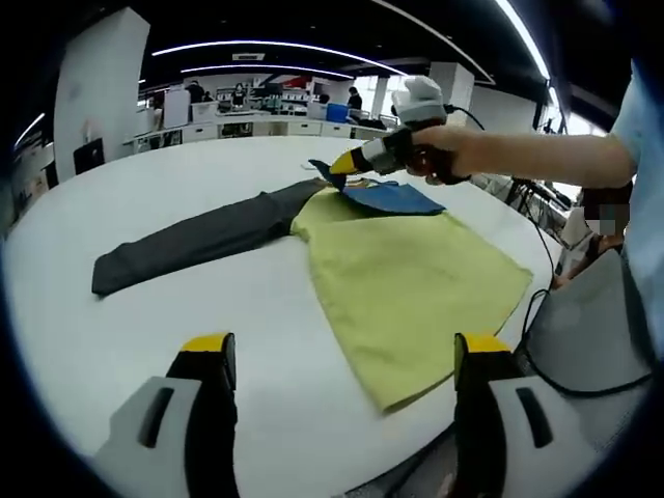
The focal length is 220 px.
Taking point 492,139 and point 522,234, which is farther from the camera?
point 522,234

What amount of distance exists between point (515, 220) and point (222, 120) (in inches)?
101.66

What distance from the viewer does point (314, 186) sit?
0.425 m

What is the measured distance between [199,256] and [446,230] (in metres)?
0.394

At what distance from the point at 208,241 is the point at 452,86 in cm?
464.1

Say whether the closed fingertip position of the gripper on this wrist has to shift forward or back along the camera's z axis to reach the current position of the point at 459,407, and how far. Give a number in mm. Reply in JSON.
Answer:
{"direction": "back", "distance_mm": 56}

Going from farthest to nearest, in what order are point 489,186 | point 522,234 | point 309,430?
point 489,186 > point 522,234 > point 309,430

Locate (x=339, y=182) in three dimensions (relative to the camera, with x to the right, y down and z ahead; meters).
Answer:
(-0.003, -0.093, 0.320)

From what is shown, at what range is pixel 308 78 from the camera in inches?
205.60

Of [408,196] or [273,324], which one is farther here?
[408,196]

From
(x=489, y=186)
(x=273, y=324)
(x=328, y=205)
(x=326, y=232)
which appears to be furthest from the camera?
(x=489, y=186)

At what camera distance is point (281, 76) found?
16.099 feet

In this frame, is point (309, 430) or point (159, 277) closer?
point (309, 430)

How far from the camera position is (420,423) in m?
0.115

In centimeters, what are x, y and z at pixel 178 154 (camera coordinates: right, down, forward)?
(-63.4, -34.9, 62.1)

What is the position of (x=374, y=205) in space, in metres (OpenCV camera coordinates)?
(0.057, -0.067, 0.382)

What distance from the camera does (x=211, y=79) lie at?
3.991 metres

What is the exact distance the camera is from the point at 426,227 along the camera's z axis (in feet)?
1.196

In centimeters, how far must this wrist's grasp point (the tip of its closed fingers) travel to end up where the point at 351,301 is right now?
8.9

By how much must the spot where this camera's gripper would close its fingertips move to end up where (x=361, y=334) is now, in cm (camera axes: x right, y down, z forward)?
(2.0, 3.0, 5.8)

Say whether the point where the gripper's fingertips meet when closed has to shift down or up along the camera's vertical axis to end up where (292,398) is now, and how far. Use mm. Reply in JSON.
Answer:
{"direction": "down", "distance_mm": 63}

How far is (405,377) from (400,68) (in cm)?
652.8

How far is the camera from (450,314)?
0.686ft

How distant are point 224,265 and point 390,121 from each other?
493.7 centimetres

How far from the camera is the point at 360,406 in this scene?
0.129 metres

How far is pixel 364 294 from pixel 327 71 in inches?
289.23

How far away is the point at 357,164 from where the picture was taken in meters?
0.274
